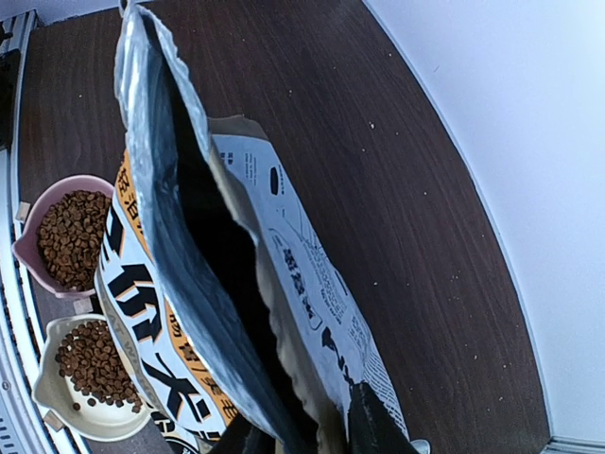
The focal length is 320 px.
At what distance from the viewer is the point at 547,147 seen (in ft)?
1.367

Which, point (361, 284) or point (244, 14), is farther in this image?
point (244, 14)

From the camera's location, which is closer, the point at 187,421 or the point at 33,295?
the point at 187,421

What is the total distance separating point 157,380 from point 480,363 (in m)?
0.490

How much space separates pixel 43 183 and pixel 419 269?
0.528 m

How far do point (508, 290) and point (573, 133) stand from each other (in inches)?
11.82

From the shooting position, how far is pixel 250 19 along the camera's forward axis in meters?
0.490

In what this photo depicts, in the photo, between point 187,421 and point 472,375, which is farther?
point 472,375

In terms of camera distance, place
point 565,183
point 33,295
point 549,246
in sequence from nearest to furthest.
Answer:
point 33,295 < point 565,183 < point 549,246

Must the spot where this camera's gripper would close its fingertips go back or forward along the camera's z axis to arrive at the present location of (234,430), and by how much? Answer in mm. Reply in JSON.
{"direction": "back", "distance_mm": 27}

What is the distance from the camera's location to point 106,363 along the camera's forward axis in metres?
0.248

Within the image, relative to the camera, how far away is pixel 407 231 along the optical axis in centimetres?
46.1

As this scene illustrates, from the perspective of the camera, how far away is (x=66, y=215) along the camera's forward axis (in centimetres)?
27.0

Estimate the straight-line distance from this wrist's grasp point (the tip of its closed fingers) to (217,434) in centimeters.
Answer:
6.9

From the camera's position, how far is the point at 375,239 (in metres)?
0.437

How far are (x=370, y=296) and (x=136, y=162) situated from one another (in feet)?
1.243

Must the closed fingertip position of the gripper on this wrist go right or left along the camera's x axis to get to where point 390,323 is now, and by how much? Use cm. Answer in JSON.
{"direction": "right", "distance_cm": 11.1}

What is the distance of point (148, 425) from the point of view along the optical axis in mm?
276

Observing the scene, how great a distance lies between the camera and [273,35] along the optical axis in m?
0.494

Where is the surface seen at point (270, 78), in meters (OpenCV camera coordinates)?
(-0.056, -0.227, 0.462)

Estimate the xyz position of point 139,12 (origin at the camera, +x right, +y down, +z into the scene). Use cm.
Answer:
(-4.7, -5.9, 6.8)

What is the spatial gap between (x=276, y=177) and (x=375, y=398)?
0.511ft

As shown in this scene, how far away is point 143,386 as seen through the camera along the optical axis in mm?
157

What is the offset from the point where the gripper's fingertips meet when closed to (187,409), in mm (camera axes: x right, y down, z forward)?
(-60, 36, 41)

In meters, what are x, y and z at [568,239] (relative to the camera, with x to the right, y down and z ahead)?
(0.443, 0.025, 0.419)

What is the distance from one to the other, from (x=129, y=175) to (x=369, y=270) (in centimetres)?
34.8

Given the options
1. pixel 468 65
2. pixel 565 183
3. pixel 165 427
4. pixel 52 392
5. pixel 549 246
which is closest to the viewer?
pixel 165 427
